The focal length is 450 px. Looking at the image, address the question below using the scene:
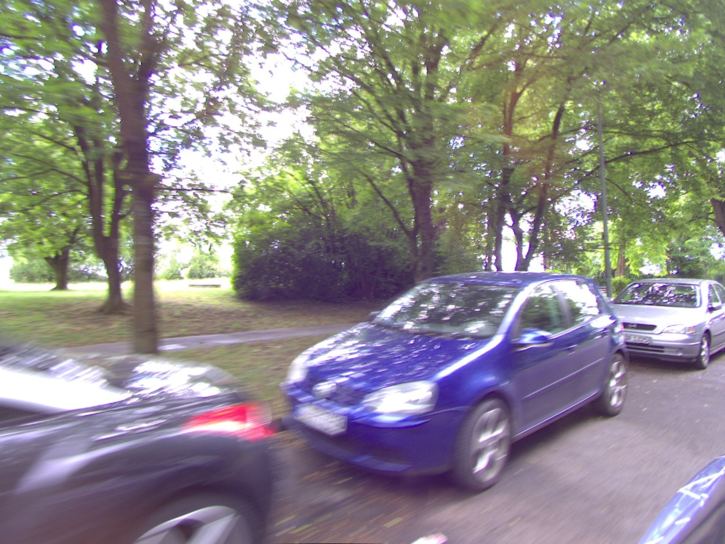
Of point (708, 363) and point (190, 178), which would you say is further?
point (190, 178)

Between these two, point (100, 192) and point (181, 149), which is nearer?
point (181, 149)

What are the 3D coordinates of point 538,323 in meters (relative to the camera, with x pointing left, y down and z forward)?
(-1.79, 0.50, 4.73)

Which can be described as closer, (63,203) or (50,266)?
(63,203)

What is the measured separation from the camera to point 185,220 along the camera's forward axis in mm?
17188

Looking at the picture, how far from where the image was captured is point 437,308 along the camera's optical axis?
5350 millimetres

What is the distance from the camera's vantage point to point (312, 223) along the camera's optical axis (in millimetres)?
20083

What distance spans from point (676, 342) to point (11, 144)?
15.8m

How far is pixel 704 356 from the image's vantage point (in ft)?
24.7

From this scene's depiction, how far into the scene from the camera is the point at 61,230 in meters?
15.4

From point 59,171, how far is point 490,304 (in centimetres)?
1272

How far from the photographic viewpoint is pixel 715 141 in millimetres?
13014

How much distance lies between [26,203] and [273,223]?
28.0 feet

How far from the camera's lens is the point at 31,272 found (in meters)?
40.9

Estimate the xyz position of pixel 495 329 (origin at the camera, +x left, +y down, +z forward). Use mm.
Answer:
(-1679, 696, 5816)

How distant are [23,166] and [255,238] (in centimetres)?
758

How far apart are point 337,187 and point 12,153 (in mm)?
11926

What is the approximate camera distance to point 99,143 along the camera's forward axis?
6.07 m

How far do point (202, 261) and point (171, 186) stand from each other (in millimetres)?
43729

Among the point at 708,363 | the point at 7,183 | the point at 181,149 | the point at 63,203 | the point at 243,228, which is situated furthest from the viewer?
the point at 243,228

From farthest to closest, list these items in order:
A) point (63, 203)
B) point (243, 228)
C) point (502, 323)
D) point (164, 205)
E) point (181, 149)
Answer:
point (243, 228) → point (164, 205) → point (63, 203) → point (502, 323) → point (181, 149)

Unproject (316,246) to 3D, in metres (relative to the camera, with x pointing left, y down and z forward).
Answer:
(2.14, -1.15, 20.86)

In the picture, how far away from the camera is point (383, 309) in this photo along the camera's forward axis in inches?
185
